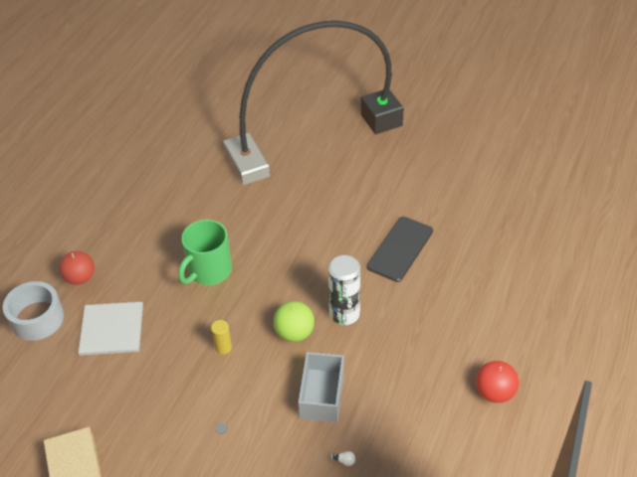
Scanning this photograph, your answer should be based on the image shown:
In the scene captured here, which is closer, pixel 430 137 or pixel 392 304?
pixel 392 304

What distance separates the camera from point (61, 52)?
216.6 cm

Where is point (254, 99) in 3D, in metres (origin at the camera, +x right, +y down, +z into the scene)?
(-0.140, -0.303, 2.036)

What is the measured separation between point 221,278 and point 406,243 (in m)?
0.349

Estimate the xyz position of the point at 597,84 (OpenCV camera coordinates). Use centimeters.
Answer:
(61.0, -33.6, 204.1)

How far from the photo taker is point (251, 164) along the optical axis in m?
1.855

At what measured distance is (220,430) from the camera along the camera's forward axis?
1497mm

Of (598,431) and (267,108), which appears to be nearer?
(598,431)

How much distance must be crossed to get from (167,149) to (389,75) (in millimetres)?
482

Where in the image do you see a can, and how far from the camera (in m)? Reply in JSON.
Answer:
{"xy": [343, 289], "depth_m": 1.552}

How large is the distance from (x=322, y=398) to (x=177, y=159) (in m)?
0.648

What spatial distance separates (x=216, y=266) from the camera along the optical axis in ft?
5.467

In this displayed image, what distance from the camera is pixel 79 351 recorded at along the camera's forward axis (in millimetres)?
1600

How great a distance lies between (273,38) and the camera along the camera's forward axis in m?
2.181

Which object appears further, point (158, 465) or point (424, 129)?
point (424, 129)

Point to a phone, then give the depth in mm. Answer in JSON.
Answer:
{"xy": [399, 248], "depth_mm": 1733}

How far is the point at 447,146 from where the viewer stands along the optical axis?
75.74 inches

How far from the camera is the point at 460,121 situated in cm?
197.3

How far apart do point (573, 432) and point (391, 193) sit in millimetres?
923
